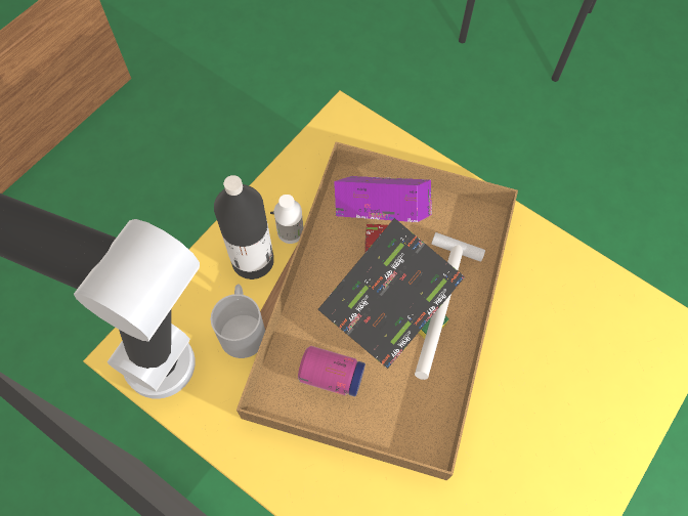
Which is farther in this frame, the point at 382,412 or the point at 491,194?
the point at 491,194

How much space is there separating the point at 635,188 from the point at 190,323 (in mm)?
1691

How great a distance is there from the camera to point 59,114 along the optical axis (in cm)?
239.7

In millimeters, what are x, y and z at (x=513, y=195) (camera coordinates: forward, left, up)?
(1488, -358, 133)

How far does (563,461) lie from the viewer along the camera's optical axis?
1317 mm

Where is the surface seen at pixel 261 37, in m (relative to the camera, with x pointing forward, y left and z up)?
(2.685, 0.309, 0.829)

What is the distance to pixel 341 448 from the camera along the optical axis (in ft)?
4.346

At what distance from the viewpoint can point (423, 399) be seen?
1361 millimetres

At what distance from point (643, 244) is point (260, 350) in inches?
61.00

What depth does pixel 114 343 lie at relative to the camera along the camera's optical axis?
1.408 m

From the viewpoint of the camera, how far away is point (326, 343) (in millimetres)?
1407

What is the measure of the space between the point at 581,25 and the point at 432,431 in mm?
1625

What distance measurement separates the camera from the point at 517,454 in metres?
1.322

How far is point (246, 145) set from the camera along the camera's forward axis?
248.2cm

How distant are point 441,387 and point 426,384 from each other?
30mm

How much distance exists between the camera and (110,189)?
2.403 meters

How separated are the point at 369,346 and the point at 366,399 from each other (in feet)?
0.404

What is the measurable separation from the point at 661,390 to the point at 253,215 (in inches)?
33.93

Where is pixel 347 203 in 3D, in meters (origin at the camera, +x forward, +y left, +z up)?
(1.455, -0.008, 0.112)

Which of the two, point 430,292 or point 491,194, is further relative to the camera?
point 491,194
